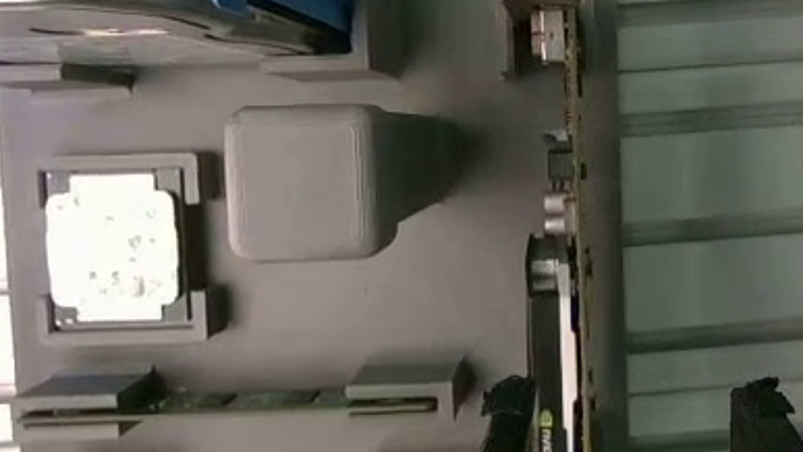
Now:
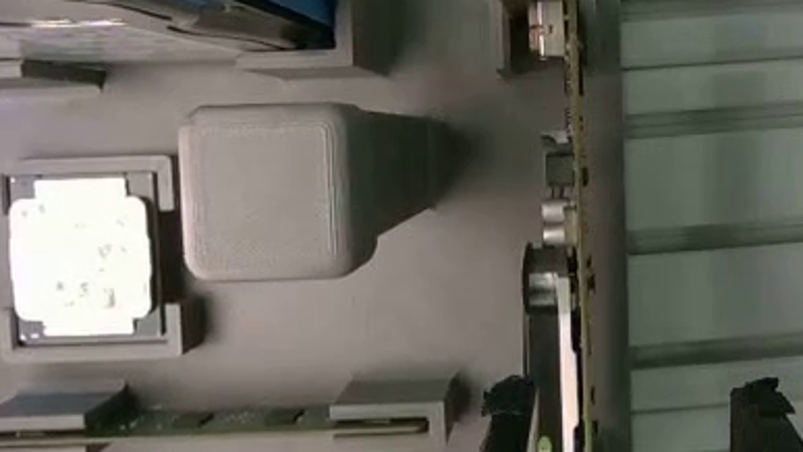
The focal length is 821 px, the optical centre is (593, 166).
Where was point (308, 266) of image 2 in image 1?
[337, 252]
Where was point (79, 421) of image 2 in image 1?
[112, 401]
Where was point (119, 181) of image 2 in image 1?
[148, 176]
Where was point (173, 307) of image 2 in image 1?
[198, 295]
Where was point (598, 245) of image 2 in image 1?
[596, 236]
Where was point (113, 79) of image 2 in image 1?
[141, 81]
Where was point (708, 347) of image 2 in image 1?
[700, 333]
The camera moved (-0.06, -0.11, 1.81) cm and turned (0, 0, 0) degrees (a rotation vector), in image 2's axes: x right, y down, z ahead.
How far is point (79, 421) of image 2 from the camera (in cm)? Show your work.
Match in image 1: (112, 401)
Lens distortion: small
With the camera's turn undone = (112, 401) rotated by (0, 0, 0) degrees = (112, 401)
Shift in x = 112 - 79 = 33 px
Pixels from centre = 112 - 593 = -481 px
Depth = (focal length × move right - pixels from centre × move ahead) / shift = (821 × (-0.06) - (-481) × 1.81) / 33 = (-49.26 - (-870.61)) / 33 = 821.35 / 33 = 24.9 cm
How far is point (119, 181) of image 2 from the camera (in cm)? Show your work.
Match in image 1: (148, 176)
Lens distortion: small
With the camera's turn undone = (148, 176) rotated by (0, 0, 0) degrees = (148, 176)
Shift in x = 148 - 119 = 29 px
Pixels from centre = 148 - 593 = -445 px
Depth = (focal length × move right - pixels from centre × move ahead) / shift = (821 × (-0.06) - (-445) × 1.81) / 29 = (-49.26 - (-805.45)) / 29 = 756.19 / 29 = 26.1 cm
